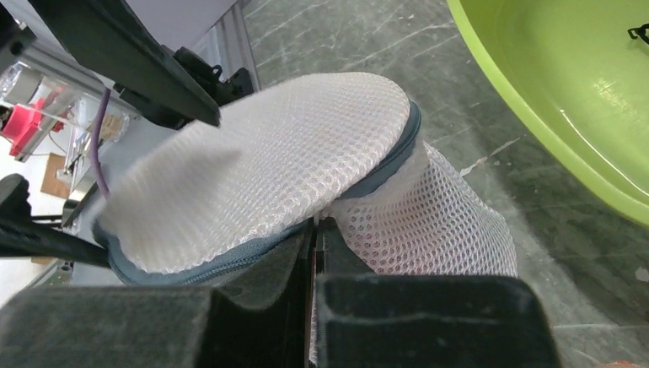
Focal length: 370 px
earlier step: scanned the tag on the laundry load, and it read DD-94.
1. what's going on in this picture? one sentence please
a black gripper is holding a white mesh item with grey-blue trim above a grey marbled surface, with a green tub off to the right.
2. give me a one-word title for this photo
gripping
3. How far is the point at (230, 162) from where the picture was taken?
Close to 164 mm.
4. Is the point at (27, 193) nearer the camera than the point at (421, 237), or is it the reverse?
The nearer one is the point at (421, 237).
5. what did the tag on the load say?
it said DD-94
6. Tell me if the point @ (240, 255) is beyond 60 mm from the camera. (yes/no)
yes
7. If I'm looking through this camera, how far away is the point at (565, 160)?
Maybe 177 mm.
